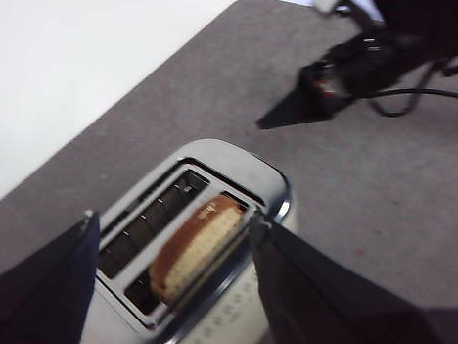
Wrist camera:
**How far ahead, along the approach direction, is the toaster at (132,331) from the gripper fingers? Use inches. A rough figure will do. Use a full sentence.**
For the fingertips to be even with the toaster at (132,331), the arm must advance 7 inches.

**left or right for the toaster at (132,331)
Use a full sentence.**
For alignment with the toaster at (132,331), the direction of travel is left.

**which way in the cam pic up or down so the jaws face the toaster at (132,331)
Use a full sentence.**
In the wrist camera frame, the gripper points at the toaster at (132,331) by going down.

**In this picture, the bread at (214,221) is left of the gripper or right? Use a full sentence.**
Relative to my fingers, the bread at (214,221) is on my right.

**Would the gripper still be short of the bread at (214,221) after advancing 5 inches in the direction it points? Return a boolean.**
true

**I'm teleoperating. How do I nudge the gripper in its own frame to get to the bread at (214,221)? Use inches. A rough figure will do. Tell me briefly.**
Shift 1 inch right, 6 inches down and 10 inches forward.

